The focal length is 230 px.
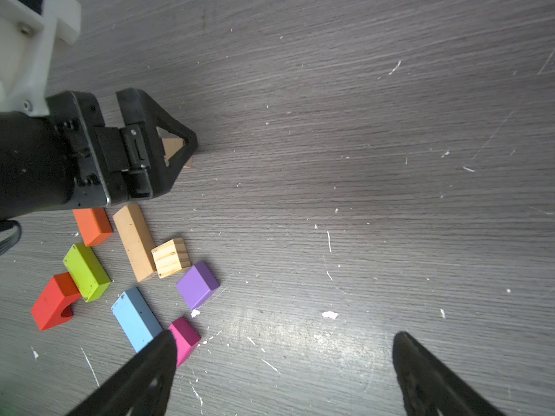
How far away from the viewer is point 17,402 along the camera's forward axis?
13.70 inches

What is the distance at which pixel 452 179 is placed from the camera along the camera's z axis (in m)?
0.161

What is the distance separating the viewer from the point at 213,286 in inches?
8.69

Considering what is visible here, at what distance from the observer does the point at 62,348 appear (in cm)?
31.2

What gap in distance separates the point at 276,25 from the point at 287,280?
8.41 inches

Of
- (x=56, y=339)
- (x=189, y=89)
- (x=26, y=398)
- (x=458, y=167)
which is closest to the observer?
(x=458, y=167)

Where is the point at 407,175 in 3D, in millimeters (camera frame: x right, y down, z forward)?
(97, -23, 172)

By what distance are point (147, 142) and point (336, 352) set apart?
0.203m

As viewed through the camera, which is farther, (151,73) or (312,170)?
(151,73)

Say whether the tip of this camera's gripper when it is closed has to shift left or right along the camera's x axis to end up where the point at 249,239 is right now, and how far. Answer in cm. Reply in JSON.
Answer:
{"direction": "left", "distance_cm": 2.8}

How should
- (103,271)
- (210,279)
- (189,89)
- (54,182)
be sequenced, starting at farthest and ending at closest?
(103,271) > (189,89) > (210,279) > (54,182)

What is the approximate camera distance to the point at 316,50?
19.7cm

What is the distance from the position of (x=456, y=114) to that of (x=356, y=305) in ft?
0.497

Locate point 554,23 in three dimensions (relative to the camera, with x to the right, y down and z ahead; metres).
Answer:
(0.177, -0.110, 0.143)

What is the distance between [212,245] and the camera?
0.232 metres

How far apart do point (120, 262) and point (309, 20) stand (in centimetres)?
30.5

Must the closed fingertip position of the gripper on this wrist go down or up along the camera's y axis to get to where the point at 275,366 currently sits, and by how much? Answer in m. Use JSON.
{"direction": "down", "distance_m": 0.082}

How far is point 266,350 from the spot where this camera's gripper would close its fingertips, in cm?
13.6

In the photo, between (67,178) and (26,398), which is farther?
(26,398)

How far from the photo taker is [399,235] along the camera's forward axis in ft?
0.567

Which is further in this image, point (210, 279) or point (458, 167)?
point (210, 279)

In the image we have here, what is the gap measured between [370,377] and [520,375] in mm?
95

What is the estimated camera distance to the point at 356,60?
185 millimetres

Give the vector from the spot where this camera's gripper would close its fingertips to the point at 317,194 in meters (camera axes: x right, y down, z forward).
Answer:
(0.031, -0.061, 0.101)

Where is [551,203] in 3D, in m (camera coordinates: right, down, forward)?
(0.175, -0.003, 0.142)

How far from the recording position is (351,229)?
0.185 metres

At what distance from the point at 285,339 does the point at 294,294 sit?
39mm
